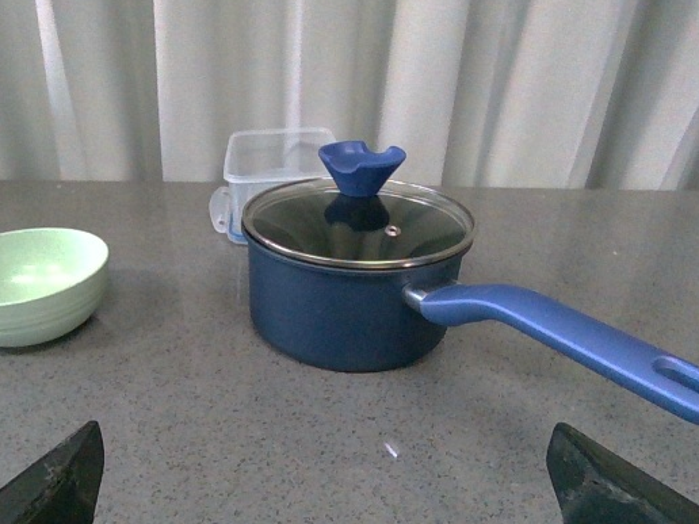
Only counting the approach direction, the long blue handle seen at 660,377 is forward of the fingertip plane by 11.1 centimetres.
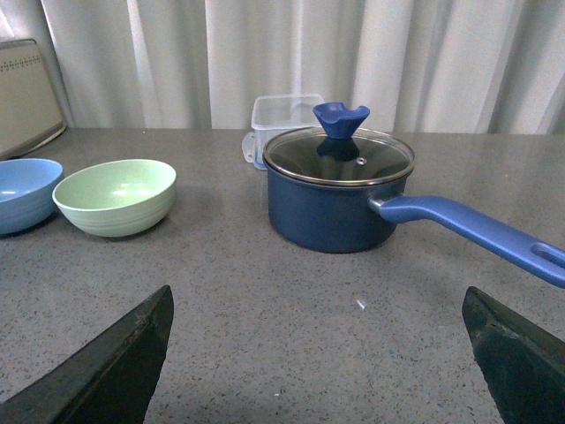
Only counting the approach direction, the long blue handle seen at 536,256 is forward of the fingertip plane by 11.1 centimetres.
